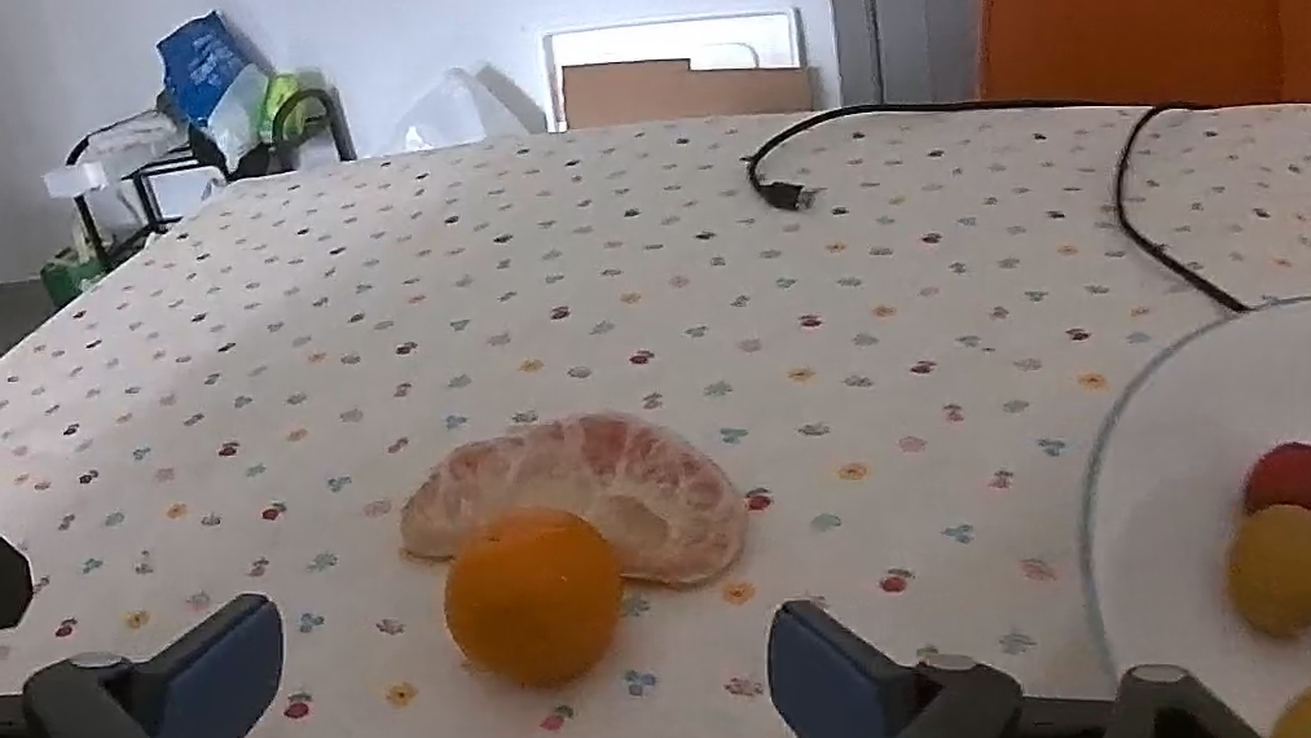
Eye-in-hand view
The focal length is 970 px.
For the small orange seen at (533,597), the width is 3.8 centimeters.
Between the small orange seen at (533,597) and the peeled segment, the one that lies farther from the camera is the peeled segment.
